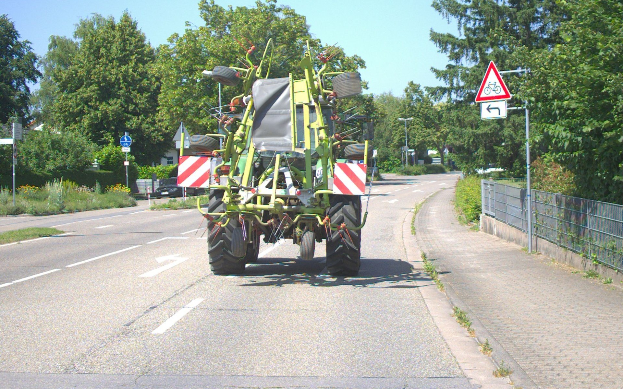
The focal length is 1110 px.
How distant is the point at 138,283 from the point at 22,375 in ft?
23.9

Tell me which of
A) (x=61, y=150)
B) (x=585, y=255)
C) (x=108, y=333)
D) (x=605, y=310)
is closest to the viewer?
(x=108, y=333)

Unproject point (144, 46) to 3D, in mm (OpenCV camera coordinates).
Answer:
(-11327, -9790, 76224)

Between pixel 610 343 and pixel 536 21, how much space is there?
1747 inches

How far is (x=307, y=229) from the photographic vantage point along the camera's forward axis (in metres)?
14.9

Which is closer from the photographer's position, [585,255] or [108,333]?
[108,333]

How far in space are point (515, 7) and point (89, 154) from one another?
2879 cm

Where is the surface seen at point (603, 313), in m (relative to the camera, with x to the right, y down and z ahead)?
(3.14, 1.31, 11.88)

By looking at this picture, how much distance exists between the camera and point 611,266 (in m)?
15.1

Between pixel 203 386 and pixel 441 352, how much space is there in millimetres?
2535

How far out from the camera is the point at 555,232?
63.9 feet

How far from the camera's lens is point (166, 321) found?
38.9 feet

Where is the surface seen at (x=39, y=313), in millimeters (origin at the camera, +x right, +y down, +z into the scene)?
(-3039, 1372, 12492)

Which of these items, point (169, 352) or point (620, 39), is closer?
point (169, 352)

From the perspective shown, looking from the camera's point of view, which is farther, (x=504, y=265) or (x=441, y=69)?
(x=441, y=69)

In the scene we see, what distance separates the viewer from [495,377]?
8.61 m

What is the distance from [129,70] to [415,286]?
6224 centimetres

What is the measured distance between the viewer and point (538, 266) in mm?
17912

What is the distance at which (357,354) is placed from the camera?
9674 mm

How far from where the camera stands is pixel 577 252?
17.4m

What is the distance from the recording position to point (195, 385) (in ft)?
27.1

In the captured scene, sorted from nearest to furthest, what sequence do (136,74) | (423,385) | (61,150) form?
(423,385) < (61,150) < (136,74)

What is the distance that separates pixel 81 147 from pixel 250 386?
5931cm
